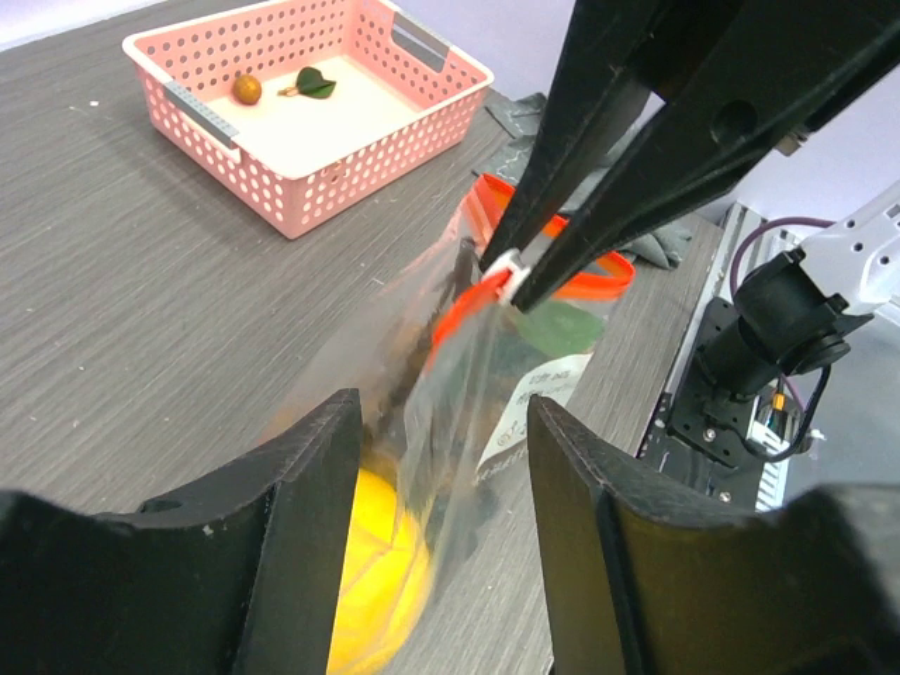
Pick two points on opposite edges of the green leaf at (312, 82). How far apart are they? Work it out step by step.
Real size ≈ 4.2 cm
Endpoints: (297, 77), (334, 89)
Apparent size = √((334 − 297)² + (89 − 77)²) = 39 px
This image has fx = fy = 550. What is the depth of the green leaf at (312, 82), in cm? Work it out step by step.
Depth = focal length × real size ÷ apparent size = 550 × 4.2 ÷ 39 = 59.2 cm
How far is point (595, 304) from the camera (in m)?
0.206
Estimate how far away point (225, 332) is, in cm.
42.3
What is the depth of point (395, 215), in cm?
54.5
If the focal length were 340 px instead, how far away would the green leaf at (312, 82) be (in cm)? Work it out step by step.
Depth = focal length × real size ÷ apparent size = 340 × 4.2 ÷ 39 = 36.6 cm
